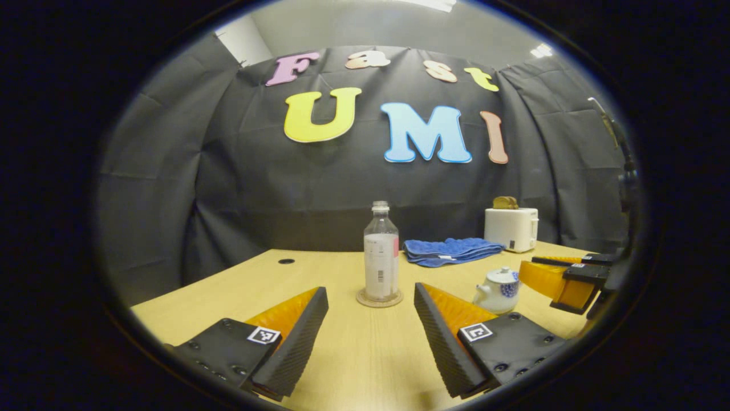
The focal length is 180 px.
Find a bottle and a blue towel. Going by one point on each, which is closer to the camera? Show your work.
Bottle: pixel (381, 232), depth ≈ 30.8 cm
Blue towel: pixel (454, 252), depth ≈ 53.1 cm
Depths: 30.8 < 53.1
Closer to the camera: bottle
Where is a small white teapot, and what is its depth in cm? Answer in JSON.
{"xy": [495, 297], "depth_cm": 19.6}
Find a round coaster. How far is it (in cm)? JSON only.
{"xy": [378, 304], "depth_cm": 29.9}
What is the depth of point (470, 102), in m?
0.678
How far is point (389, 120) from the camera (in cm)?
66.4
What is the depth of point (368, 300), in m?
0.317
